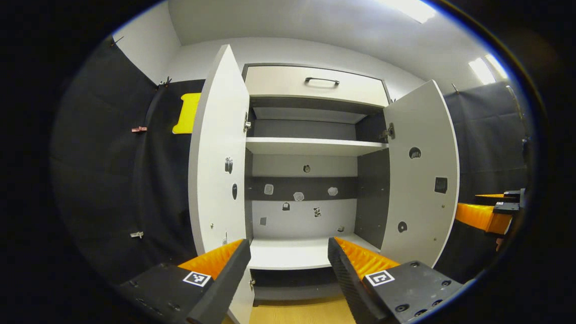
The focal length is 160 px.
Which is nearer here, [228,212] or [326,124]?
[228,212]

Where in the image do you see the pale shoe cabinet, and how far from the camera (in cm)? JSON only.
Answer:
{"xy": [314, 82], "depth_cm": 47.2}

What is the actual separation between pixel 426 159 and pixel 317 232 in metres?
0.618

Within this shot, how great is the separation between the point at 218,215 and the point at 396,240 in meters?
0.510

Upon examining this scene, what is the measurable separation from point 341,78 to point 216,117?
1.542ft

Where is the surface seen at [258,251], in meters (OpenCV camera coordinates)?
(-0.115, 0.400, 0.543)

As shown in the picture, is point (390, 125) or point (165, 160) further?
point (165, 160)

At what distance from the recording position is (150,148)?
0.712 m

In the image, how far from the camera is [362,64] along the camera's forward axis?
110.2cm

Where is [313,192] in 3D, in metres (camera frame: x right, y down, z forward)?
(0.120, 0.160, 0.739)

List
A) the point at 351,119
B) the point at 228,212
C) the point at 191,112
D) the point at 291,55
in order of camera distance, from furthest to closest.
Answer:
1. the point at 291,55
2. the point at 191,112
3. the point at 351,119
4. the point at 228,212

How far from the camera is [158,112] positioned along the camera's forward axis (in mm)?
749

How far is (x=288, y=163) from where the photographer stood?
2.456 ft

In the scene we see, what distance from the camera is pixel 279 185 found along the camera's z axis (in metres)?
0.733

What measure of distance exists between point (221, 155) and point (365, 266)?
273mm

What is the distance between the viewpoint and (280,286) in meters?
0.437

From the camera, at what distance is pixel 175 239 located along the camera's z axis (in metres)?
0.690

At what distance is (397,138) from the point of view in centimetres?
41.5
